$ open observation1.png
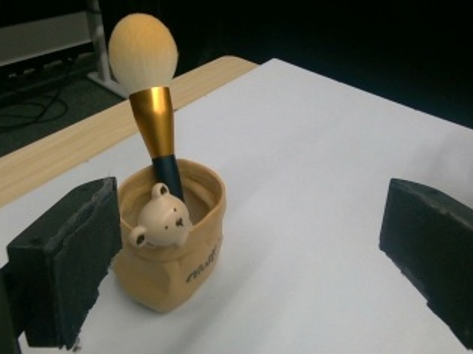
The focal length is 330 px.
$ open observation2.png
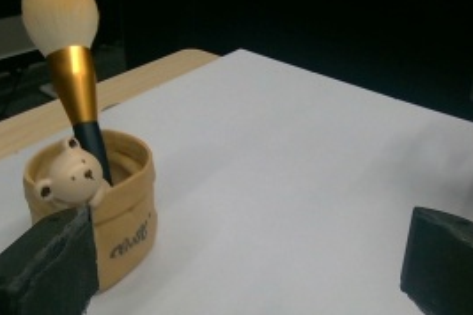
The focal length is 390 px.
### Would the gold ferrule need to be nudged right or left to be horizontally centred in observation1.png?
Right.

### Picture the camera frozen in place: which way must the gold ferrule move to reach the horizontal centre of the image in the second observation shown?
Right.

